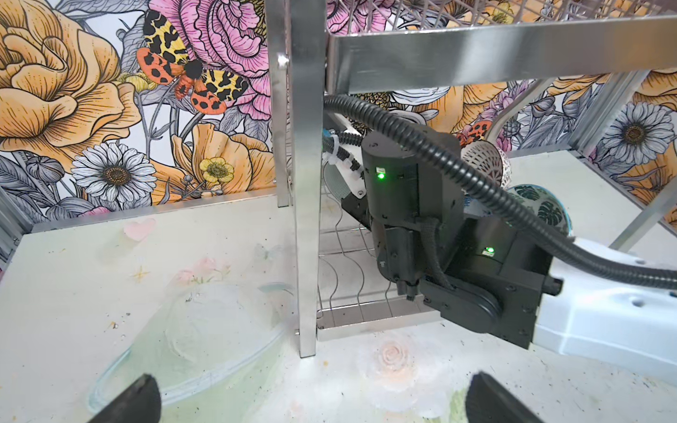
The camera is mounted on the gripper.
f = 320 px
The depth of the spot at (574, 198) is 66.1 centimeters.
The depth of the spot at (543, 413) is 38.9 centimeters.
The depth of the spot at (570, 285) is 19.7 centimeters.
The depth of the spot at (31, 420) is 33.2 centimeters.
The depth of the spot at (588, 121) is 78.3 centimeters.
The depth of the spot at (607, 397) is 40.9 centimeters.
